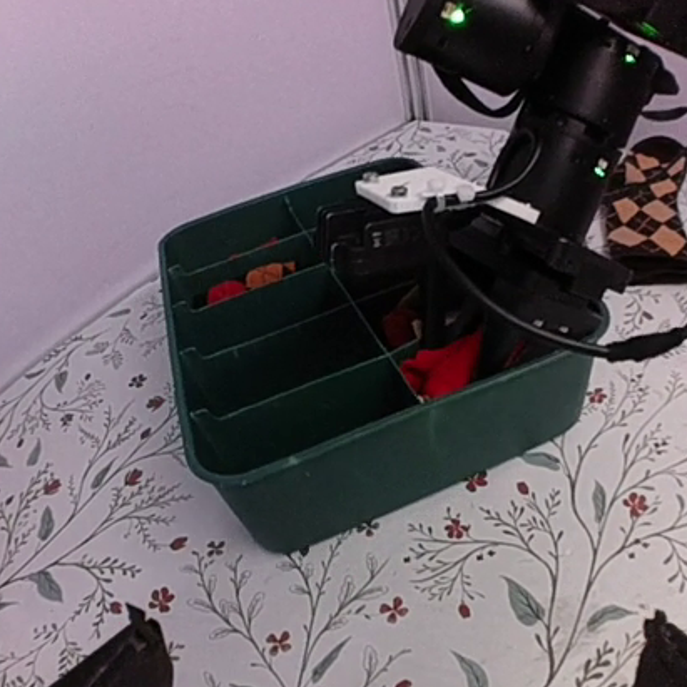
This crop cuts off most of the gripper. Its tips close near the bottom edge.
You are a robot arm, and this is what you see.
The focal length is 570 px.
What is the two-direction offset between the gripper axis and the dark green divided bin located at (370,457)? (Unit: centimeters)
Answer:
You'd move 1.4 cm left and 6.6 cm down.
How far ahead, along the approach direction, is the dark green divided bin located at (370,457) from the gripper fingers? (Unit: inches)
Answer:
6.5 in forward.
